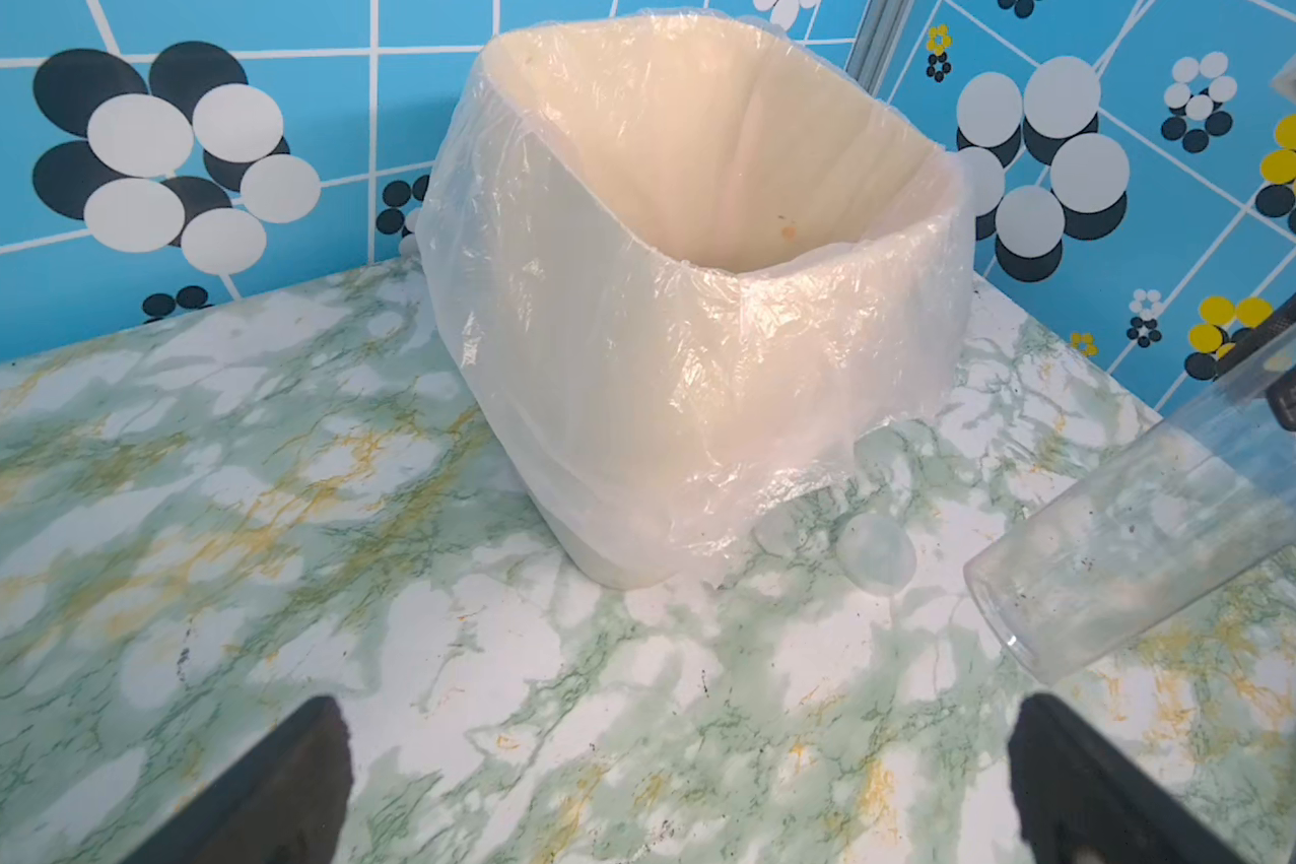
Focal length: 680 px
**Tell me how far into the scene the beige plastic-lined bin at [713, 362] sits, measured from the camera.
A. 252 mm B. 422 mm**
A.

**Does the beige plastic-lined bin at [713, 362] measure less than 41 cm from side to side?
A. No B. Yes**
B.

